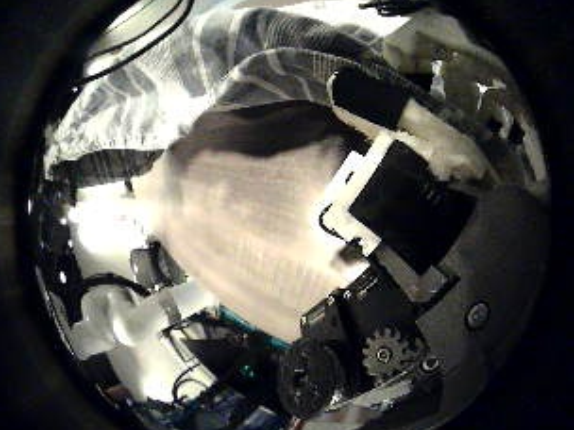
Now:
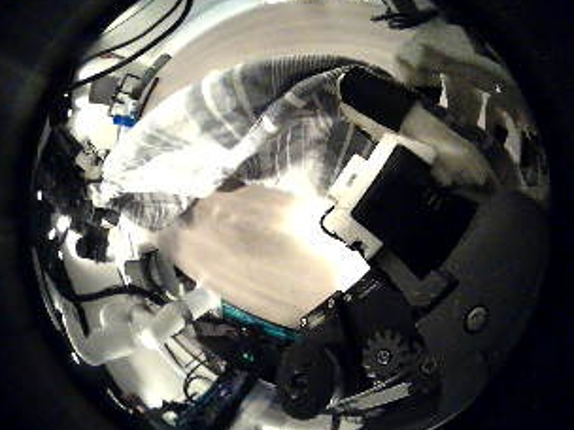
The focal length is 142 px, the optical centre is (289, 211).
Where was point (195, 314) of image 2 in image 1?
[186, 310]
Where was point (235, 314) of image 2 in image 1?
[234, 317]
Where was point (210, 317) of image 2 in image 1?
[207, 317]
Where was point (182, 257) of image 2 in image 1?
[170, 239]
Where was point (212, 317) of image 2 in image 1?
[210, 318]
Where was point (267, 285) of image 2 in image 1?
[272, 283]
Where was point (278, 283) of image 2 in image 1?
[292, 281]
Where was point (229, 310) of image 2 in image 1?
[227, 310]
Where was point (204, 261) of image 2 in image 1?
[190, 242]
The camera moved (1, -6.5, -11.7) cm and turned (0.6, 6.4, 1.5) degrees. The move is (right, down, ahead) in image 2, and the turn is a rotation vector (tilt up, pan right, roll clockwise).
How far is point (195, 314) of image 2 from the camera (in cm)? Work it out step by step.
In image 1: (186, 310)
Lens distortion: too large to triangulate
Depth ≈ 35.6 cm
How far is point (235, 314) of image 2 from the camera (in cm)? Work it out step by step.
In image 1: (234, 317)
Lens distortion: too large to triangulate
Depth ≈ 44.0 cm
